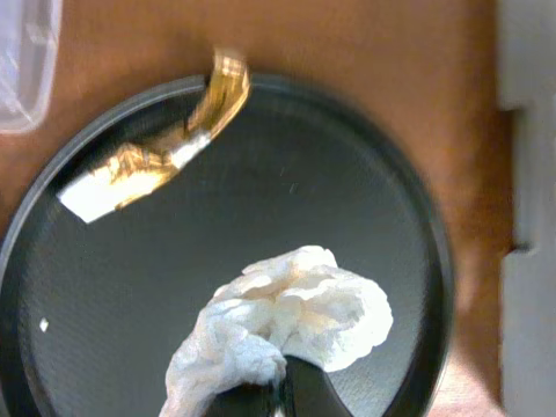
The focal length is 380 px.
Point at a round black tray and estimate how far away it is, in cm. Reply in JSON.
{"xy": [373, 209], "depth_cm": 34.0}
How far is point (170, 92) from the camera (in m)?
0.274
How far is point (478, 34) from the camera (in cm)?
39.1
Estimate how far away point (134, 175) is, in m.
0.252
